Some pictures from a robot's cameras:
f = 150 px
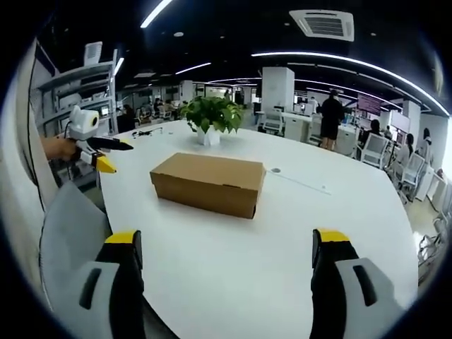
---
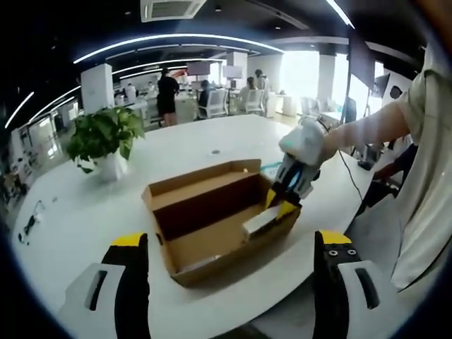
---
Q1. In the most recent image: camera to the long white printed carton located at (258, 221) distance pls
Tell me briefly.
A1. About 28.5 cm.

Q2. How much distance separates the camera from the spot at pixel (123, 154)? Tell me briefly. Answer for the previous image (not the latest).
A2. 76.1 cm from the camera.

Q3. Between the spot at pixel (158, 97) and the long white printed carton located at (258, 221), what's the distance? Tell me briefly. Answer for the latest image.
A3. Roughly 284.0 cm in a straight line.

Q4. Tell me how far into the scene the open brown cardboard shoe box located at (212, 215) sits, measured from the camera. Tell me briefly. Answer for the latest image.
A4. Roughly 36.9 cm from the viewpoint.

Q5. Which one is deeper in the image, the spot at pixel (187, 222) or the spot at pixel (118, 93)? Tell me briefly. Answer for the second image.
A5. That would be the spot at pixel (118, 93).

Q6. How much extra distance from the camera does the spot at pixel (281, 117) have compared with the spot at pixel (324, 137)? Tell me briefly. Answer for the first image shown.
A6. The spot at pixel (281, 117) sits 74.4 cm further back.

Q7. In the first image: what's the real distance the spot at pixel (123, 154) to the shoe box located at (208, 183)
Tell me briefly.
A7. Close to 73.1 cm.

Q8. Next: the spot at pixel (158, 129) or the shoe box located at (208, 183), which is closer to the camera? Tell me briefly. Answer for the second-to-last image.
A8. The shoe box located at (208, 183).

